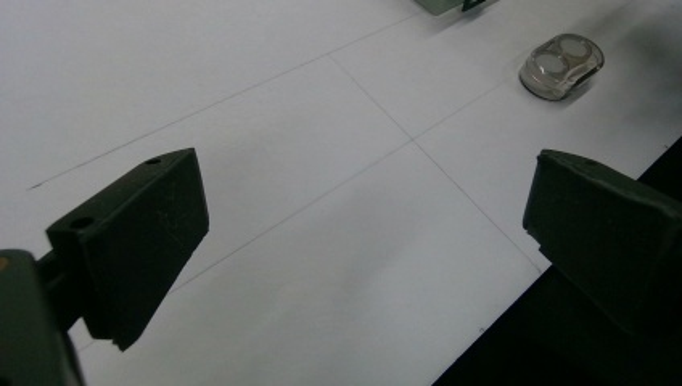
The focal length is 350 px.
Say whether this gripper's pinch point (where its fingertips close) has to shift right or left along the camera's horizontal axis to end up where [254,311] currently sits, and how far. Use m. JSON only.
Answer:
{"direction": "left", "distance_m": 0.046}

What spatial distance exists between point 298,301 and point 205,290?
0.149 feet

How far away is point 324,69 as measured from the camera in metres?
0.247

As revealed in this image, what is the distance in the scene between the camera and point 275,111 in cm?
22.5

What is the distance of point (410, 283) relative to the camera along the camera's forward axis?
18.1 cm

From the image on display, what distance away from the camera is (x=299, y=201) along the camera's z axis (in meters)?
0.197

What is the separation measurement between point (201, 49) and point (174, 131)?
72 mm

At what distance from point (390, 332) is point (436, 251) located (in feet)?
0.166

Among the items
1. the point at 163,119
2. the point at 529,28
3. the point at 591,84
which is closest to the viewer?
the point at 163,119

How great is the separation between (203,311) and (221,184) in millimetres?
69

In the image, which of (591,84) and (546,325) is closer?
(546,325)

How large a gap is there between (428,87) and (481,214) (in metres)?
0.101

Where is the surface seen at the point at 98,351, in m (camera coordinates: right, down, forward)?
(-0.106, 0.069, 0.152)

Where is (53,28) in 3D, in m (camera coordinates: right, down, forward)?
(-0.198, -0.114, 0.239)

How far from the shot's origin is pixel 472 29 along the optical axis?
0.934 feet

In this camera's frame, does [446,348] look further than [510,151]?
No

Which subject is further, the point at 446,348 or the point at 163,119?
the point at 163,119

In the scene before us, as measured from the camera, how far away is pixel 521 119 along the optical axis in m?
0.244

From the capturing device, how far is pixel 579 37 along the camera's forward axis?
0.265m

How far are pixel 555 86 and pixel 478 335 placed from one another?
0.181m

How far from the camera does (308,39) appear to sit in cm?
26.0

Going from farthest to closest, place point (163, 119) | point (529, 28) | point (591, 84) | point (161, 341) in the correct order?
point (529, 28), point (591, 84), point (163, 119), point (161, 341)

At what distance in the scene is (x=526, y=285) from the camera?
7.37 inches

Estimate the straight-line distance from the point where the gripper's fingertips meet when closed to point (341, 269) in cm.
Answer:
8.6

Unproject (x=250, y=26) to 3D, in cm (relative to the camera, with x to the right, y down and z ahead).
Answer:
(-6.8, -12.5, 26.1)

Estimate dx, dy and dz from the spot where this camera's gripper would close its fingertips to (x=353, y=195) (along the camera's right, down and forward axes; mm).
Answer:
(2, 6, 95)

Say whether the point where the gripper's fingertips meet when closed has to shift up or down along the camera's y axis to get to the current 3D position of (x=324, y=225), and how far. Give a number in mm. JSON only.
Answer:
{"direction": "down", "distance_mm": 23}
